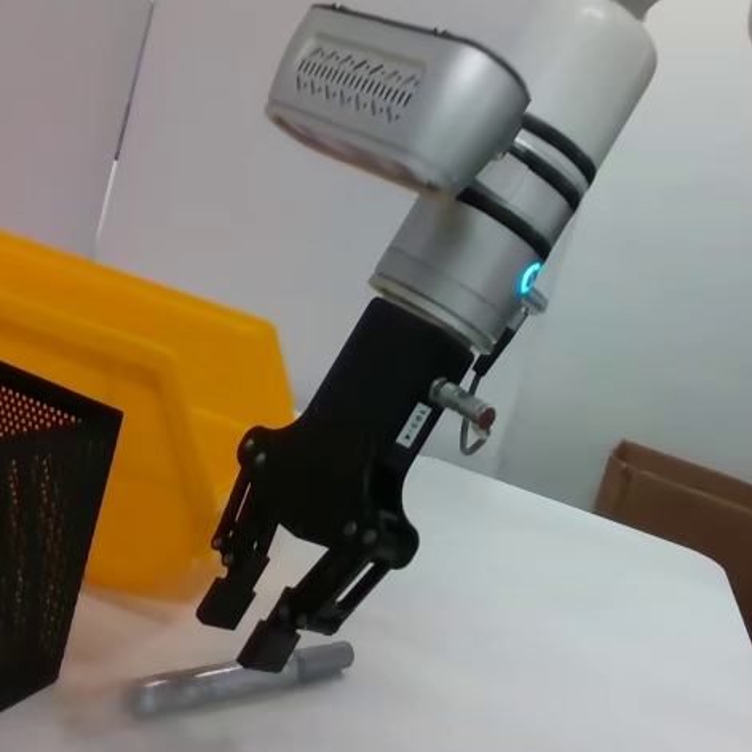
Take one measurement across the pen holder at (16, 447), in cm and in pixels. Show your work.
Real size: about 11.6 cm
Opposite edges: (22, 372), (22, 698)
Size in pixels = 698 - 372 = 326 px
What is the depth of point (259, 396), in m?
0.539
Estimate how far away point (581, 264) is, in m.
2.738
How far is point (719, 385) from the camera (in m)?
2.757
